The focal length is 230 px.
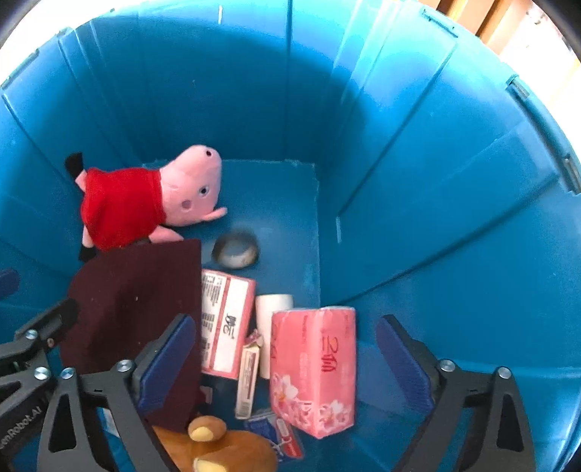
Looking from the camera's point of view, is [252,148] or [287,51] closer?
[287,51]

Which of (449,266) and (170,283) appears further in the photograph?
(170,283)

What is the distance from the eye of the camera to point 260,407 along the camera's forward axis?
0.214 m

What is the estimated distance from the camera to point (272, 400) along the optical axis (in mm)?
192

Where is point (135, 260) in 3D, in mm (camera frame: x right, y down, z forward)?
(-166, 23, 209)

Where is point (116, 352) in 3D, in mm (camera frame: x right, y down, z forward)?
(-174, 114, 162)

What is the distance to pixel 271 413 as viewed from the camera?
0.211 m

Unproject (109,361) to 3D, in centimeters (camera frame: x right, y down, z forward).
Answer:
(-18.1, 12.2, 15.2)

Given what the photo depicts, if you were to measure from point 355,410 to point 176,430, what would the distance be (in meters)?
0.168

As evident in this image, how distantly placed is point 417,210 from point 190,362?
23.8cm

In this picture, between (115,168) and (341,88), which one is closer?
(341,88)

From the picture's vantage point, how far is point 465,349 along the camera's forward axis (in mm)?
77

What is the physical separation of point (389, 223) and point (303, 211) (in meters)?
0.184

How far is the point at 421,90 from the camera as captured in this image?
0.117m

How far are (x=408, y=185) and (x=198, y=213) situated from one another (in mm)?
236

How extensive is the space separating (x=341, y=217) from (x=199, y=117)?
0.762 feet

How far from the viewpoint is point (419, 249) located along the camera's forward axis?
126 mm

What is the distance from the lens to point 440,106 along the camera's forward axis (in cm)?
10.2

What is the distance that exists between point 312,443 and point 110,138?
49.9cm

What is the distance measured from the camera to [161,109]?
249 millimetres

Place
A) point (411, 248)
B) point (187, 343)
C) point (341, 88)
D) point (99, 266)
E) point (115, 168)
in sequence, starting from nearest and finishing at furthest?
point (187, 343) → point (411, 248) → point (99, 266) → point (341, 88) → point (115, 168)

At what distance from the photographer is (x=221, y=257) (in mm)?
292

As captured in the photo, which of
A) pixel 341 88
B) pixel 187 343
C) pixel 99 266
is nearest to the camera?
pixel 187 343
